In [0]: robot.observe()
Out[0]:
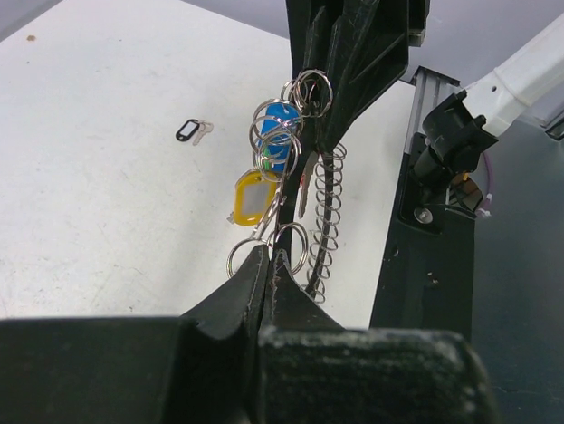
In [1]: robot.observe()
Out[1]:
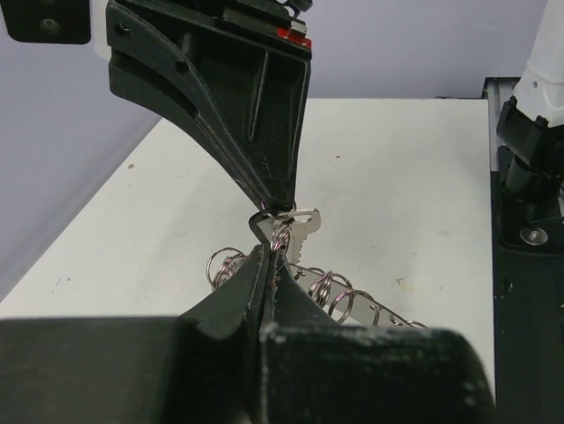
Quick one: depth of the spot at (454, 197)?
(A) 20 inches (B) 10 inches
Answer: A
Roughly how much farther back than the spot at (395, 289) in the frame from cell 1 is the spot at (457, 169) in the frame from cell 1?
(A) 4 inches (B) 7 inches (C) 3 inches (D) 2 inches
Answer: A
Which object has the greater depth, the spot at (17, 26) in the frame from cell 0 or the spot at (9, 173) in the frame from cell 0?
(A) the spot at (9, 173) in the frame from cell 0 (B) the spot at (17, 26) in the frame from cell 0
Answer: B
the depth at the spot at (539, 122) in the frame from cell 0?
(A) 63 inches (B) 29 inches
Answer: B
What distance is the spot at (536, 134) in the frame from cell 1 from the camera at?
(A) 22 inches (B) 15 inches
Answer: B
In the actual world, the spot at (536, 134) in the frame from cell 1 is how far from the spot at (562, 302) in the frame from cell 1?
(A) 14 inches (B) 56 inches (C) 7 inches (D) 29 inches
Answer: C
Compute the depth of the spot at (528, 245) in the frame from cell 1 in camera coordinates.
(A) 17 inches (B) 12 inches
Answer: A
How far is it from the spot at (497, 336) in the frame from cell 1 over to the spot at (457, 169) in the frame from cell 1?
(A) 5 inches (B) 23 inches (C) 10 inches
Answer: C
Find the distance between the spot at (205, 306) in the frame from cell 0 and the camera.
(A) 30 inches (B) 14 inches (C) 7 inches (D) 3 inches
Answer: D
